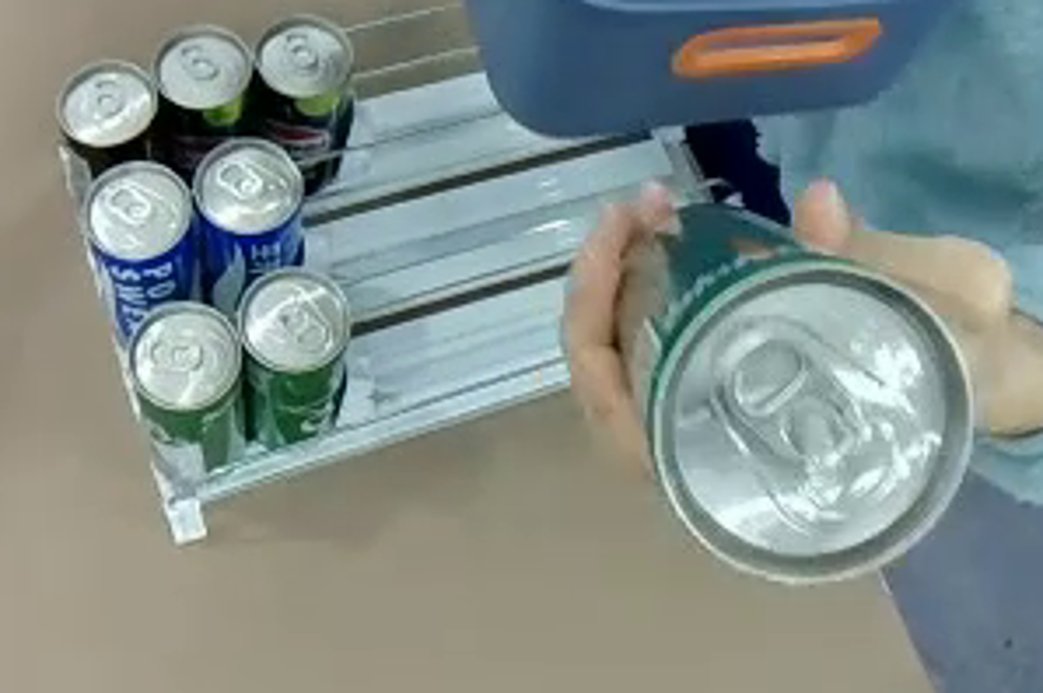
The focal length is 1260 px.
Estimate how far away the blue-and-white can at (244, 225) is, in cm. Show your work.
True size ≈ 4.5 cm
Edge pixels: (205, 230), (299, 219)
Size in pixels = √((299 - 205)² + (230 - 219)²) = 95 px
Depth = focal length · true size / size in pixels = 1260 · 4.5 / 95 = 59.7 cm
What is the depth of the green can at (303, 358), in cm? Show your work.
True size ≈ 4.5 cm
Edge pixels: (246, 358), (344, 358)
Size in pixels = 344 - 246 = 98 px
Depth = focal length · true size / size in pixels = 1260 · 4.5 / 98 = 57.9 cm
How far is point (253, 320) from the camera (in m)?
0.56
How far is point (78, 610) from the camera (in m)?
0.64
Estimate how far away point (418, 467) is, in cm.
70.0
